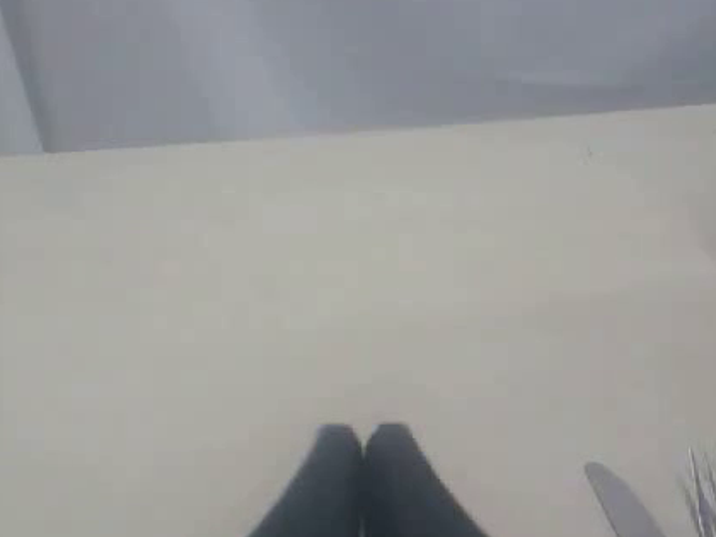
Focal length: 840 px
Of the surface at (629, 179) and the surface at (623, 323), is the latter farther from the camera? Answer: No.
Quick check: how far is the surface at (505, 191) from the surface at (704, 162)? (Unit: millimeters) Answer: 156 millimeters.
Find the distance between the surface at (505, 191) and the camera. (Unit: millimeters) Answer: 611 millimeters.
